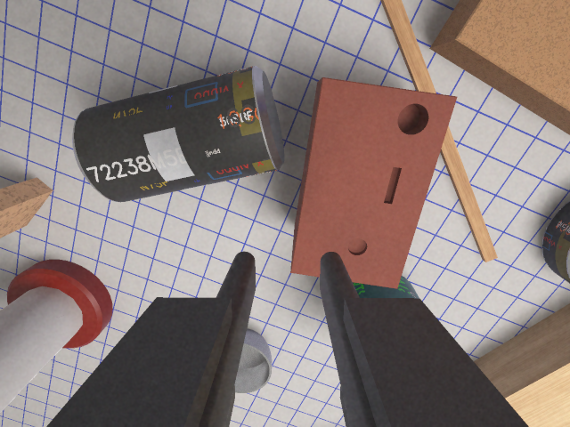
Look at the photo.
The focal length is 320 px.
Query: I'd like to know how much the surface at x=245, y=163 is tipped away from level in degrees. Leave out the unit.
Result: 38
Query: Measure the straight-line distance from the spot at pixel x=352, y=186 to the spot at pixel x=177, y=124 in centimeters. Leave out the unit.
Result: 10
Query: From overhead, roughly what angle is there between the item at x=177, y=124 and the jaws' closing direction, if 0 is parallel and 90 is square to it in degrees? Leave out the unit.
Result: 12
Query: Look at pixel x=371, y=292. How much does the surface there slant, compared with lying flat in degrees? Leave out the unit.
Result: 90
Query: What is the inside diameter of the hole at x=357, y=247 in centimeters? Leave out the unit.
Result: 1
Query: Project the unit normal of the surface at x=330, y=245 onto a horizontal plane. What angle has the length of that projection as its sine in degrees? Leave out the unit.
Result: 0
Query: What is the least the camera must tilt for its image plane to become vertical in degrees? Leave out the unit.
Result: 69
